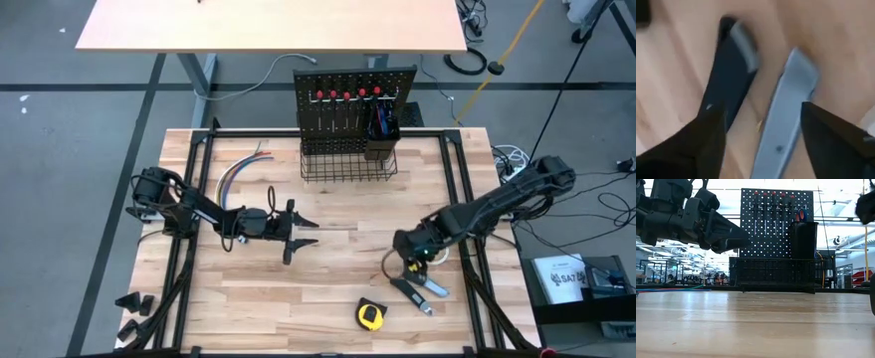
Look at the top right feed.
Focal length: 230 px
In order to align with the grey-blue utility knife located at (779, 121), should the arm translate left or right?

right

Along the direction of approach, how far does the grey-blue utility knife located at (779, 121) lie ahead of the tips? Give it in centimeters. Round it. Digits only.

5

